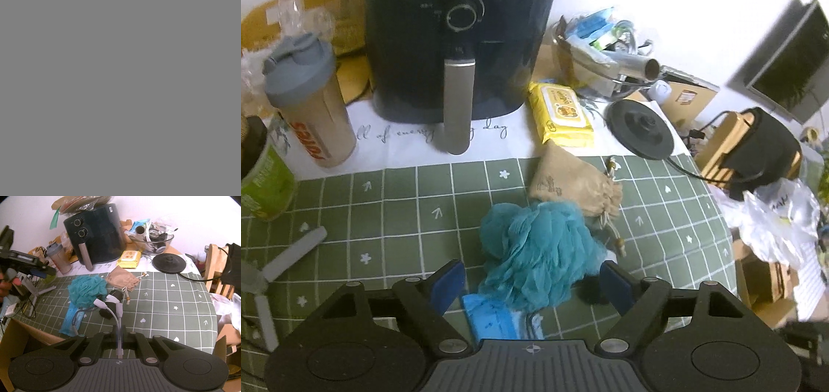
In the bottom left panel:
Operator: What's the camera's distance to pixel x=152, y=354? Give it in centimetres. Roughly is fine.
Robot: 6 centimetres.
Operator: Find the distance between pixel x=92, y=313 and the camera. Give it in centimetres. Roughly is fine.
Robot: 37 centimetres.
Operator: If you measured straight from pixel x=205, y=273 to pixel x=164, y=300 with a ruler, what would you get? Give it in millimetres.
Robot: 240 millimetres.
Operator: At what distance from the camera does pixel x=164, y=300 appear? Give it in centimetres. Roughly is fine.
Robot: 34 centimetres.
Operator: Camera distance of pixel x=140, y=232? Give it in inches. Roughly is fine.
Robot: 13 inches.
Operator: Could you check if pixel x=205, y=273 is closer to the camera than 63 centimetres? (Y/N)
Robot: Y.
